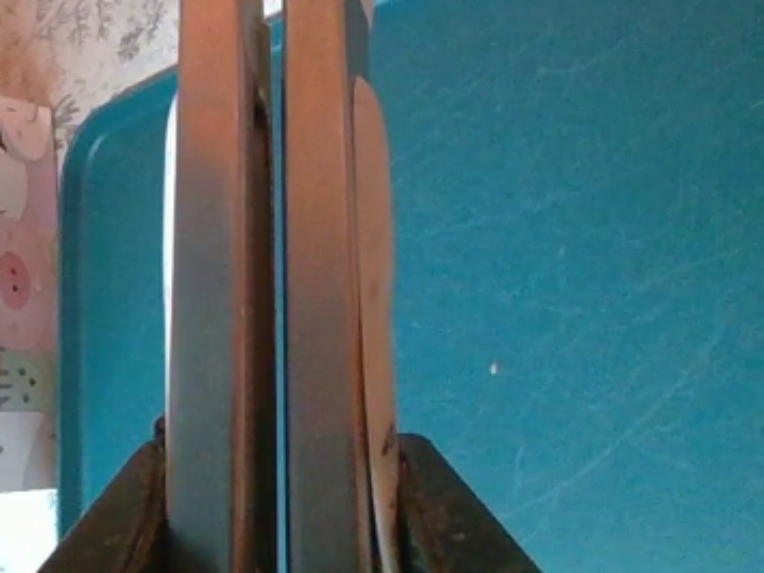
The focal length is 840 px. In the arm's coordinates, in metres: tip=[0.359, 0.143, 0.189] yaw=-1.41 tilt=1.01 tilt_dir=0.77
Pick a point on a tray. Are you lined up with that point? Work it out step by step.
Tray: pixel (664, 78)
Going straight down, the gripper lands at: (720, 459)
Offset right in the picture ≈ 0.003 m
Offset up in the picture ≈ 0.107 m
Picture right, in the arm's axes = (cos(yaw), sin(yaw)) = (cos(-1.41), sin(-1.41)) = (0.160, -0.987)
Picture up, in the arm's axes = (-sin(yaw), cos(yaw)) = (0.987, 0.160)
Move = offset right × picture right + offset up × picture up = 0.003 × (0.160, -0.987) + 0.107 × (0.987, 0.160) = (0.106, 0.014) m
New position = tip + move = (0.359, 0.143) + (0.106, 0.014) = (0.465, 0.157) m
Distance to move = √(0.106² + 0.014²) = 0.107 m
Lined up (within 0.02 m)? 0.107 ≥ 0.02, so no
